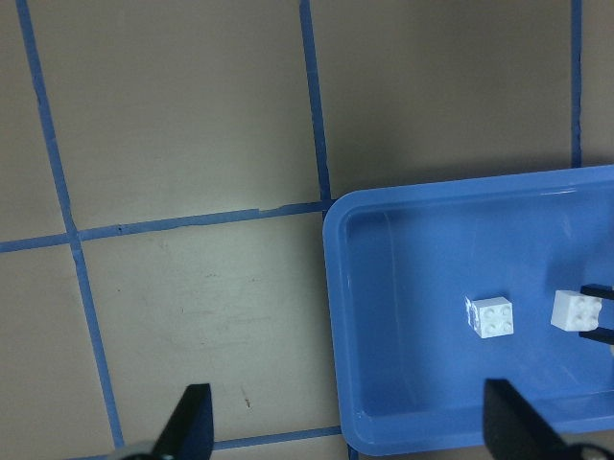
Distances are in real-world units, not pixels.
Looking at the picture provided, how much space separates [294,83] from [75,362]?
13.65 inches

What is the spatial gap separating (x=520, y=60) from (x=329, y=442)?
0.420 m

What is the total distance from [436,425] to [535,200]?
0.801 ft

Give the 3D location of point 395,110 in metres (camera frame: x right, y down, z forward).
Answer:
(0.079, -0.111, 0.408)

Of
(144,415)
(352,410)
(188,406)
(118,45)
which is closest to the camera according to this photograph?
(188,406)

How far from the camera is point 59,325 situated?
43.6cm

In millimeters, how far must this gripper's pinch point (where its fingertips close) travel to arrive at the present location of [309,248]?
273

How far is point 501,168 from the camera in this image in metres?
0.421

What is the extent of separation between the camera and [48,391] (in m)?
0.448

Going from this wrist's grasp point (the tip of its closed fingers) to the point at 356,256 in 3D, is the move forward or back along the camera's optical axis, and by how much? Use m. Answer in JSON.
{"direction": "forward", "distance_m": 0.271}

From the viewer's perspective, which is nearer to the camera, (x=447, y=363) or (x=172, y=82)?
(x=172, y=82)

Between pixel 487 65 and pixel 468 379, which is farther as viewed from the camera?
pixel 468 379

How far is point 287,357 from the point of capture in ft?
1.477

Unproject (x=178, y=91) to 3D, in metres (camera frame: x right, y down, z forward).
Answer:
(-0.117, -0.126, 0.398)

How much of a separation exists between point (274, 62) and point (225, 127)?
7.3cm

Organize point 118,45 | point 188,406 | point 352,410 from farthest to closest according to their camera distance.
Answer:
1. point 352,410
2. point 118,45
3. point 188,406

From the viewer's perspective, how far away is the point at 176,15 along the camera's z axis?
0.386 meters

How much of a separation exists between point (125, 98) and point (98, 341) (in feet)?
0.777

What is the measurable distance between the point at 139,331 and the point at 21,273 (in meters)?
0.123

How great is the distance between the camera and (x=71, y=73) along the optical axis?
15.44 inches

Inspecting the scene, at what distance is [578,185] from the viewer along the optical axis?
0.397m

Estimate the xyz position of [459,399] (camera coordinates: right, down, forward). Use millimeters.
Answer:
(156, 175, 464)

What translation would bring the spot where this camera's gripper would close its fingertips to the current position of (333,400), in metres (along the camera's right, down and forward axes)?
(0.012, 0.117, 0.300)

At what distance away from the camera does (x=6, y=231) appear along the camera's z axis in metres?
0.416

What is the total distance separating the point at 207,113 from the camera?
403mm

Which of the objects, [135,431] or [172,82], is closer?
[172,82]

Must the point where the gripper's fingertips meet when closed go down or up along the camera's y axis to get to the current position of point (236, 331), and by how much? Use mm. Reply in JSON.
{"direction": "down", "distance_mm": 41}
